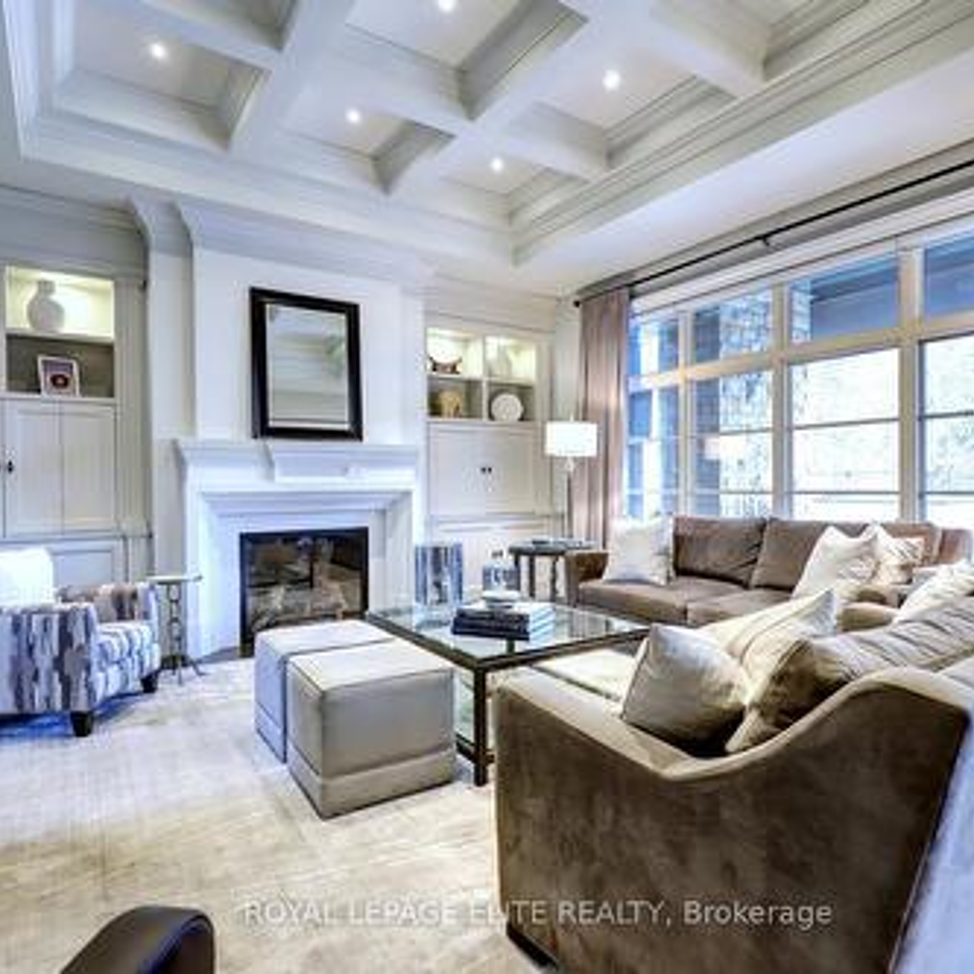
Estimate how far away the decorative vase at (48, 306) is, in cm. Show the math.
Edge pixels: (45, 278), (45, 334)
True size ≈ 33.6 cm
Size in pixels = 334 - 278 = 56 px
Focal length ≈ 680 px
Depth = focal length · true size / size in pixels = 680 · 33.6 / 56 = 408.0 cm
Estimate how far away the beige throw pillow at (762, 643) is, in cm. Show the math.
Edge pixels: (732, 659), (834, 588)
True size ≈ 26.9 cm
Size in pixels = √((834 - 732)² + (659 - 588)²) = 124 px
Depth = focal length · true size / size in pixels = 680 · 26.9 / 124 = 147.5 cm
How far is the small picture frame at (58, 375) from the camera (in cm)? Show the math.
Edge pixels: (37, 375), (80, 375)
True size ≈ 26.4 cm
Size in pixels = 80 - 37 = 43 px
Depth = focal length · true size / size in pixels = 680 · 26.4 / 43 = 417.5 cm
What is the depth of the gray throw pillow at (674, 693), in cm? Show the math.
Edge pixels: (631, 668), (744, 706)
True size ≈ 23.3 cm
Size in pixels = √((744 - 631)² + (706 - 668)²) = 119 px
Depth = focal length · true size / size in pixels = 680 · 23.3 / 119 = 133.1 cm
